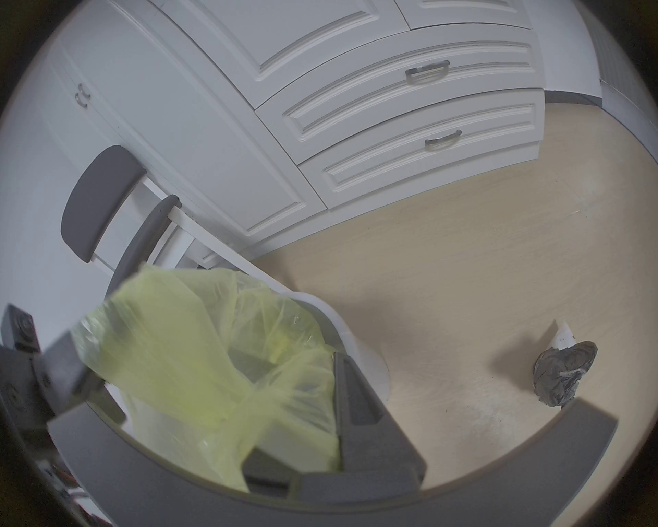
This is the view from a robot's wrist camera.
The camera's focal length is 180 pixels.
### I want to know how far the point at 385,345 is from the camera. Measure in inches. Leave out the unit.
13.9

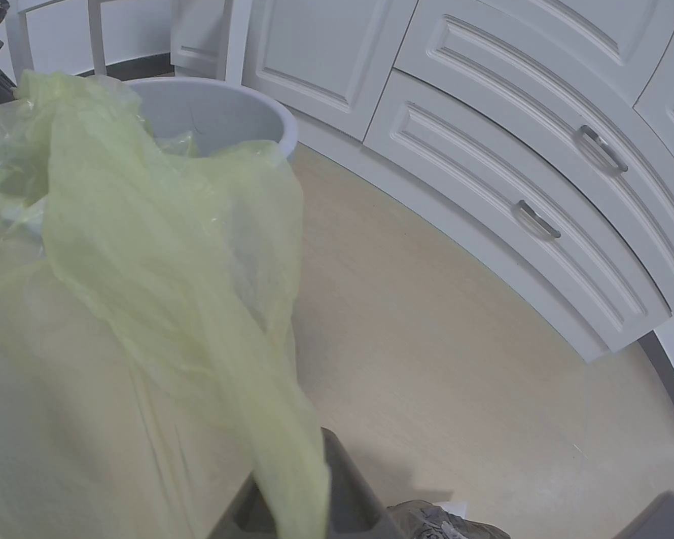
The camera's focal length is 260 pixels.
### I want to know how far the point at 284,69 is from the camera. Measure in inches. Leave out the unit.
22.1

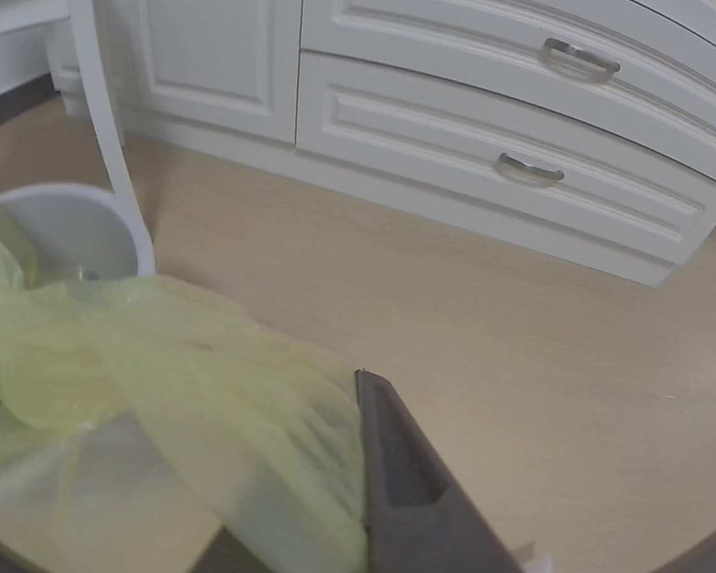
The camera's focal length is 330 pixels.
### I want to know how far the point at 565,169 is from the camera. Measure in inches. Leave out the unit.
17.4

